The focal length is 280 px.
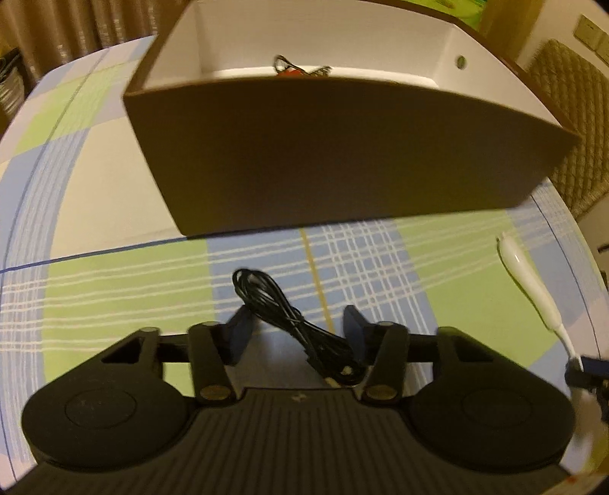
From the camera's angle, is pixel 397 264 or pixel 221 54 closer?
pixel 397 264

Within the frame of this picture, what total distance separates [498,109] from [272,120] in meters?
0.13

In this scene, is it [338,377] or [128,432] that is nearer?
[128,432]

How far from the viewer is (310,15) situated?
0.835ft

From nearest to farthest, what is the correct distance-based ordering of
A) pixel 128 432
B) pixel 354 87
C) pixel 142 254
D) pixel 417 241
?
pixel 128 432, pixel 354 87, pixel 142 254, pixel 417 241

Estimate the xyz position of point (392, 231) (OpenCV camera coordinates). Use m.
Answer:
(0.073, -0.009, 0.215)

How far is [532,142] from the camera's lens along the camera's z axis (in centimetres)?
14.7

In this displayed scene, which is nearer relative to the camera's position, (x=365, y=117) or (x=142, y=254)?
(x=365, y=117)

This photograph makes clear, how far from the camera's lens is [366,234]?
8.33 inches

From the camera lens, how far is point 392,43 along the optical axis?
29.6cm

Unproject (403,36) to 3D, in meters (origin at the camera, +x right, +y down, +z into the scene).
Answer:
(0.140, -0.275, 0.286)

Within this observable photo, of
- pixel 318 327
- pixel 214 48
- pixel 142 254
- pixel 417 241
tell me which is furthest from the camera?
pixel 214 48

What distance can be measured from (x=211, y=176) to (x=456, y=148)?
146 millimetres

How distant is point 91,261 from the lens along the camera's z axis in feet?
0.58

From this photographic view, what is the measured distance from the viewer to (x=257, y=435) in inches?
1.85

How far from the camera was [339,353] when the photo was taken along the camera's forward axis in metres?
0.14

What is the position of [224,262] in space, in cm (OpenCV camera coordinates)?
(-5.1, 1.3, 19.0)

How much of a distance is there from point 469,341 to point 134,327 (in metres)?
0.18

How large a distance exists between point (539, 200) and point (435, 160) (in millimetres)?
243

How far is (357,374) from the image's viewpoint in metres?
0.14

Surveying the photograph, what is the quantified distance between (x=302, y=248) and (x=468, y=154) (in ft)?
0.44

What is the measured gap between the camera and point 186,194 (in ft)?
0.50

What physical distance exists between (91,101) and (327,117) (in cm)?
35.5
